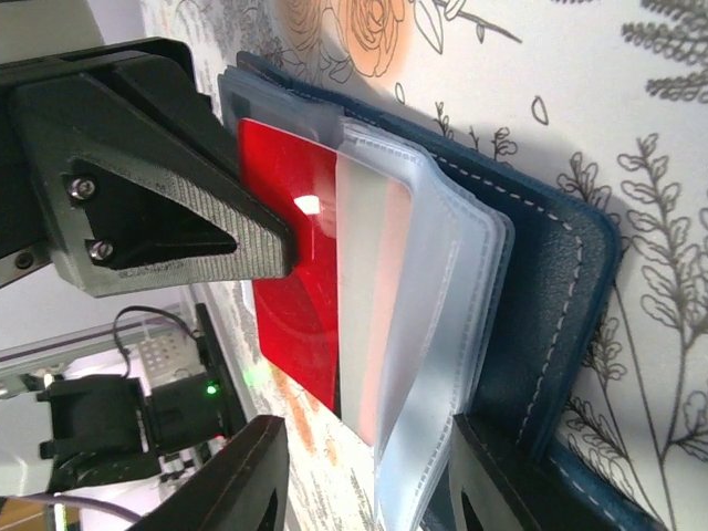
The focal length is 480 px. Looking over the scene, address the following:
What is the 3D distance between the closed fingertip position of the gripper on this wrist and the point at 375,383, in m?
0.025

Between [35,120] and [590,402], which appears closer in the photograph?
[590,402]

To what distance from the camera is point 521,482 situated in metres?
0.063

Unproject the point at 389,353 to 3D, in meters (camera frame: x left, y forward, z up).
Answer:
(-0.008, 0.107, -0.020)

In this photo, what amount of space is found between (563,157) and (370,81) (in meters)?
0.056

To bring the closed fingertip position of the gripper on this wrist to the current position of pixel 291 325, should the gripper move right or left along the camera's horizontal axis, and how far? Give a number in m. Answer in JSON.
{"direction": "left", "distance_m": 0.024}

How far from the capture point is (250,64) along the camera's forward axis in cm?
17.1

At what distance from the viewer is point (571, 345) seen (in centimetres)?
6.9

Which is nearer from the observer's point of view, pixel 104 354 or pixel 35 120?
pixel 35 120

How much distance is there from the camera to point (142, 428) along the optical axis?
0.404 m

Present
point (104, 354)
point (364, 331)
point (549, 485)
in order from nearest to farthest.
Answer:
1. point (549, 485)
2. point (364, 331)
3. point (104, 354)

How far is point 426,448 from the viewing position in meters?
0.102

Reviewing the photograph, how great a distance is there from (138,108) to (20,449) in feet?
1.061

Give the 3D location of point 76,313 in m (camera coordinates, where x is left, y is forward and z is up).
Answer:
(0.410, 0.710, -0.072)

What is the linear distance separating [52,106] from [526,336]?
12.7 centimetres

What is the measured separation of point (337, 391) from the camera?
140 millimetres

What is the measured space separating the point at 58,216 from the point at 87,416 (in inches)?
11.89

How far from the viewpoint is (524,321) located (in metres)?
0.076

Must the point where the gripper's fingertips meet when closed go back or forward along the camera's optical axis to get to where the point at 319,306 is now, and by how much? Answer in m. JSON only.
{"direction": "forward", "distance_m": 0.037}

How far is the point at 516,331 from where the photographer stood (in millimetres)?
78

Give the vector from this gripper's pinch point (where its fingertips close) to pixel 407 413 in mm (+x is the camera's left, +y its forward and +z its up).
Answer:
(-7, 9, 2)

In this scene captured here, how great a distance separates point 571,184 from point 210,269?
0.341 ft

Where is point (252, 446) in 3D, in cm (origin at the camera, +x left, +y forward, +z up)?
(1.6, 7.7, -2.9)

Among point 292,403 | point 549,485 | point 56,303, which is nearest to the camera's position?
point 549,485

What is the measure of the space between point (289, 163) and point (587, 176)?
7.3 cm

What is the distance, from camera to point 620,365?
6.5 cm

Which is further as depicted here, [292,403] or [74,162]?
[292,403]
